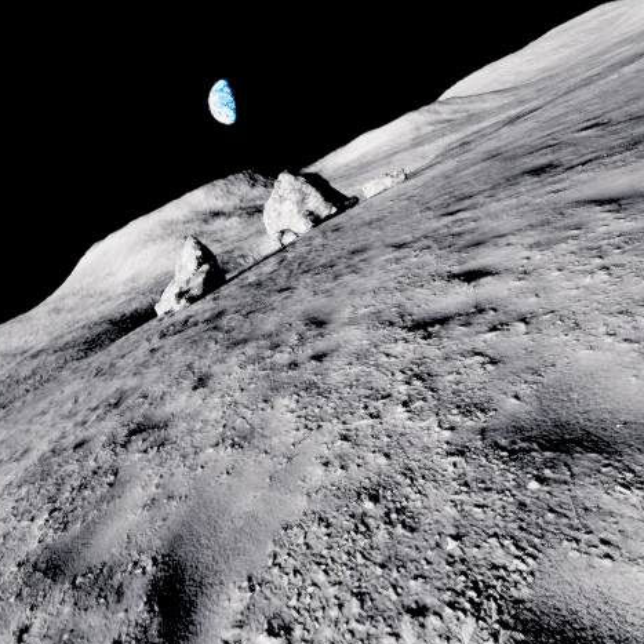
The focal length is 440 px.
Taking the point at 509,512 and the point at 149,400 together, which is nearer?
the point at 509,512

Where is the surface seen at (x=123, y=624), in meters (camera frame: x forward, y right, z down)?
(2.88, -1.23, 1.86)

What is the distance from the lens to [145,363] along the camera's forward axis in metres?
10.5

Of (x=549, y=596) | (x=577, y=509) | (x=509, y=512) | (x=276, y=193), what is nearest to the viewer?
(x=549, y=596)

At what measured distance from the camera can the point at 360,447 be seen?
3.28 m

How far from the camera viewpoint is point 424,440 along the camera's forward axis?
2989 millimetres

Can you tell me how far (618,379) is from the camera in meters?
2.59

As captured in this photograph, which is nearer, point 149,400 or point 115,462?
point 115,462

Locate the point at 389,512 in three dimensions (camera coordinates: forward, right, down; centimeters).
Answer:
(260, 39, 109)

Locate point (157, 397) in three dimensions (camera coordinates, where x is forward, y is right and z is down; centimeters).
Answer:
(704, -255, 116)

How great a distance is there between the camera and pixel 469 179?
11804mm

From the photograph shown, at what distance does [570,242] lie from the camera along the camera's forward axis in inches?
181

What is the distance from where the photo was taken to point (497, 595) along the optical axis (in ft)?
6.24

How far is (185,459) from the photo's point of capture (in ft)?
15.0

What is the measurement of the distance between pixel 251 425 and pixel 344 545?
2.13m

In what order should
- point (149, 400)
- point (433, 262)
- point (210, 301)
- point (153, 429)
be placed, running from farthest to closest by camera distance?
point (210, 301) → point (149, 400) → point (433, 262) → point (153, 429)

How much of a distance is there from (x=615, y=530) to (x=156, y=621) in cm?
255

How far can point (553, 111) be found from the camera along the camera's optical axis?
17.3 metres

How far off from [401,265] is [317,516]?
4.84 metres

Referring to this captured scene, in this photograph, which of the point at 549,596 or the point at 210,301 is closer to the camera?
the point at 549,596

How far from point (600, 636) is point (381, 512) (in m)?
1.21

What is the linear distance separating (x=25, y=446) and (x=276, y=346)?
5.90 m

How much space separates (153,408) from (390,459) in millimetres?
4673
